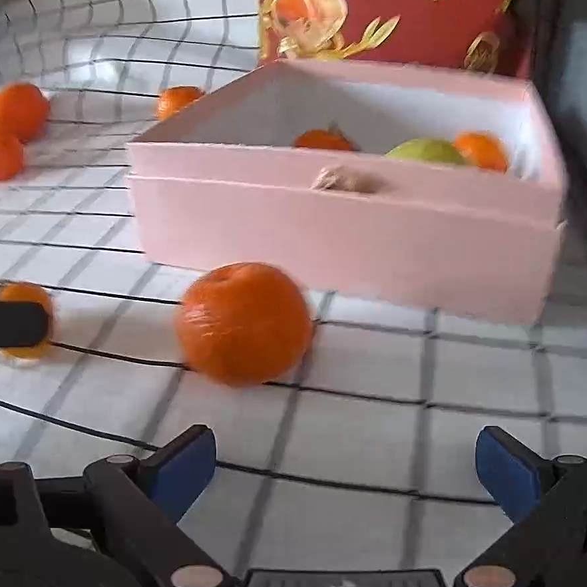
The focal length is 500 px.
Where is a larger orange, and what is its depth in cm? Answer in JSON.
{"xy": [243, 325], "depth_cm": 15.6}
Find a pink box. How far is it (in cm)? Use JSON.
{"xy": [221, 190], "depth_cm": 20.7}
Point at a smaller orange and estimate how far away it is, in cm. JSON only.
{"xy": [170, 99], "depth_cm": 39.5}
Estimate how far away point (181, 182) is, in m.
0.208
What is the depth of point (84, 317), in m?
0.213
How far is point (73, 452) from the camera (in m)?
0.155
